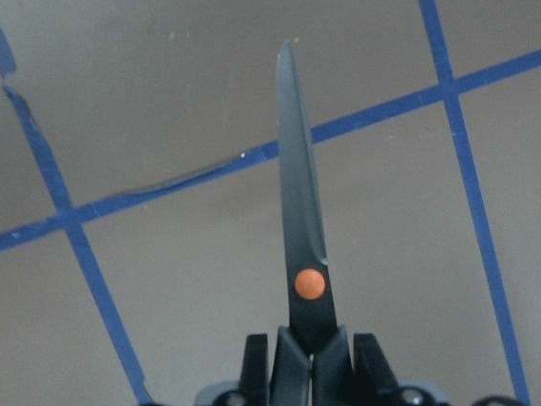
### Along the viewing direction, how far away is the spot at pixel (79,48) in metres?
0.245 meters

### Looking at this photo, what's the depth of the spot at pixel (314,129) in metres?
0.266 meters

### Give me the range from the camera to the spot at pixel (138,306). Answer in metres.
0.270 meters

